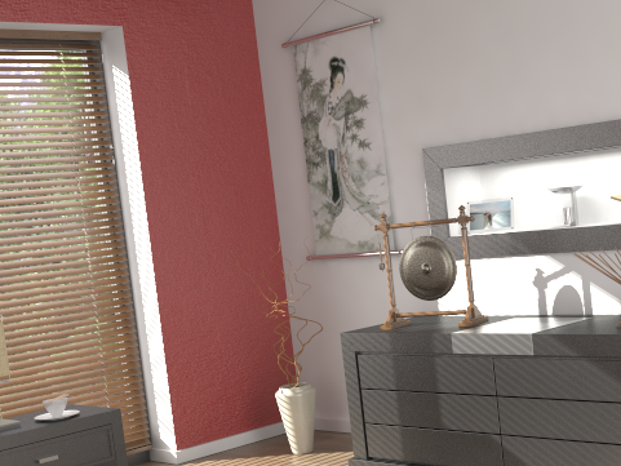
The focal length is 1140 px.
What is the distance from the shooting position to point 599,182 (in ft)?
15.9

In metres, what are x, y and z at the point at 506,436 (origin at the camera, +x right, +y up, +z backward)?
(0.75, -0.78, -4.31)

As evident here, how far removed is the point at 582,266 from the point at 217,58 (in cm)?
225

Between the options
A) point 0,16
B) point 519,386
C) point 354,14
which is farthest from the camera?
point 354,14

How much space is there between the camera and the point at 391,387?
15.6 ft

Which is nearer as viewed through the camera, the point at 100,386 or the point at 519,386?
the point at 519,386

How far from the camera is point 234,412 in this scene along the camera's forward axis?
5812mm

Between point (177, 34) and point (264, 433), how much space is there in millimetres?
2049

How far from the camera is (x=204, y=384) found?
5.70m

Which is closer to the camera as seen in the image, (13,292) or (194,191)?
(13,292)

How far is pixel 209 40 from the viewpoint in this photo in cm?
586

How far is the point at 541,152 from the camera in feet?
15.5

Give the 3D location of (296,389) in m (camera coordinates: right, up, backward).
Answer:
(-0.07, -0.74, -5.39)

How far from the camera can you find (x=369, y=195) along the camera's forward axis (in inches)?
217

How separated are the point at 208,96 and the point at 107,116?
0.51 m

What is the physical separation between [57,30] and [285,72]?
1.14 meters

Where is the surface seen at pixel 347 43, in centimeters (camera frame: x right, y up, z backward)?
(18, 90, -553)

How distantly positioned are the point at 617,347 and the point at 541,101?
1.27 meters

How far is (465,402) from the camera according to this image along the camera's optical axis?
445 cm

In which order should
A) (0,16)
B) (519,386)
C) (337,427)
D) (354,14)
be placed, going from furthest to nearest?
1. (337,427)
2. (354,14)
3. (0,16)
4. (519,386)

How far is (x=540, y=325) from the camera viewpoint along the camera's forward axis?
14.3 feet

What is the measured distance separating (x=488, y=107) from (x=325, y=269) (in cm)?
134

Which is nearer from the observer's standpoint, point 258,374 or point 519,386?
point 519,386
